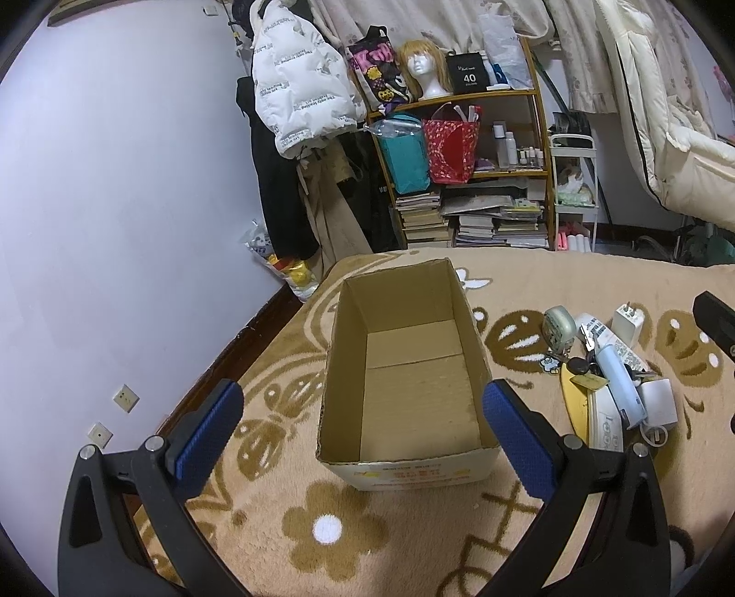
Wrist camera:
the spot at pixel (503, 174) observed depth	917 millimetres
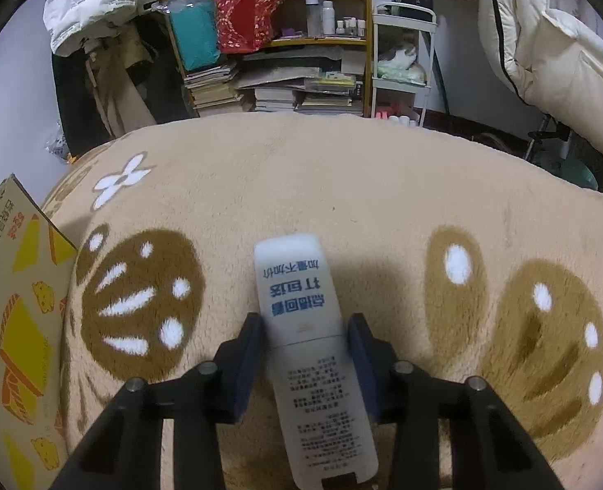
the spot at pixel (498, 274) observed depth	130 millimetres
